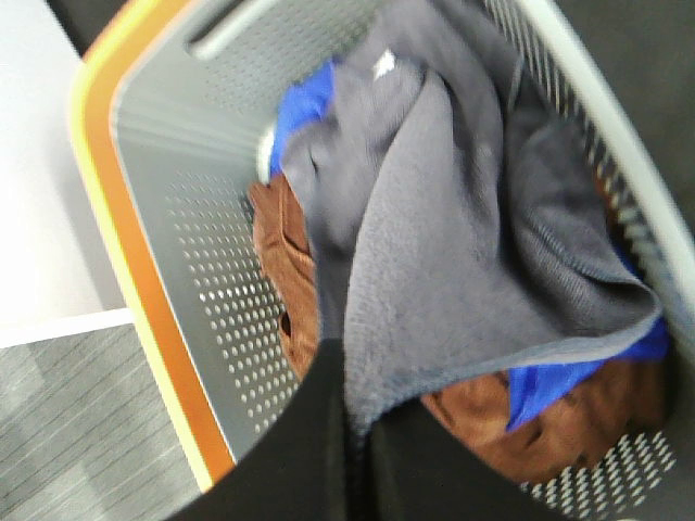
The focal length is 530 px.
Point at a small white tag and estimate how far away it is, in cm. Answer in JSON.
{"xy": [382, 65], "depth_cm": 34.4}
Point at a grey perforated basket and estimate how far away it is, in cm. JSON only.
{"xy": [186, 217], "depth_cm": 38.5}
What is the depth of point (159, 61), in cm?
33.0
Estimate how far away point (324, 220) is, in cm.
37.4
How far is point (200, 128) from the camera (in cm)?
41.8
